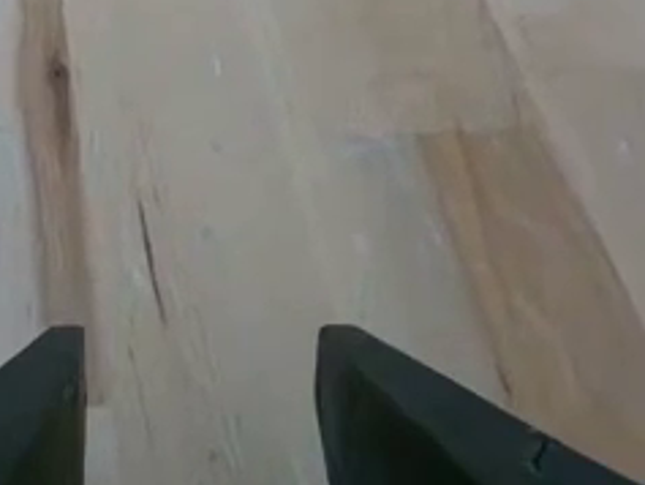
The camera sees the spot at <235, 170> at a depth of 16.0 cm.
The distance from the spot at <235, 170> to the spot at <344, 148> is 2.2 cm.
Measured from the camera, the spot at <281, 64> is 17.6 cm away.
